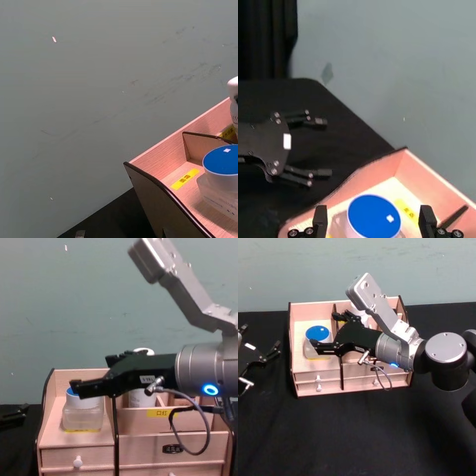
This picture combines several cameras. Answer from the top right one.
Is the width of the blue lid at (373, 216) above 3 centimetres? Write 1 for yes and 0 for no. 1
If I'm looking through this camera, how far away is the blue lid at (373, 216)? About 21.7 centimetres.
